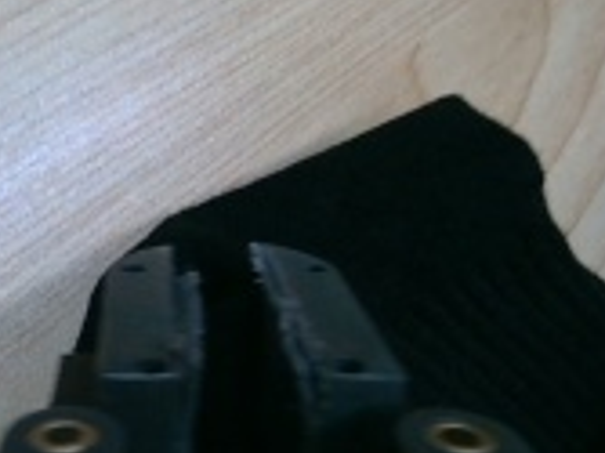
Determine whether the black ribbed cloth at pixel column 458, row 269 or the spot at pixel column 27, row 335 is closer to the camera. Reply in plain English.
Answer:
the spot at pixel column 27, row 335
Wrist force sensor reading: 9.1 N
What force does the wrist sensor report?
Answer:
9.1 N
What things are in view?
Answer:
A piece of black ribbed fabric, a light wood-grain surface and the two fingers of a gripper are in view.
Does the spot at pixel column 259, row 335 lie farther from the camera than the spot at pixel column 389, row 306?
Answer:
No
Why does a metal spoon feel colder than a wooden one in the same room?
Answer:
Metal conducts heat away from your hand faster than wood does.
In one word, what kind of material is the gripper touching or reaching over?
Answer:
Fabric
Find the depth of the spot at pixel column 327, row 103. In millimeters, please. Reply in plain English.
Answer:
It's roughly 153 mm from the lens.
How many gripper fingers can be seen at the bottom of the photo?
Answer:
Two fingers
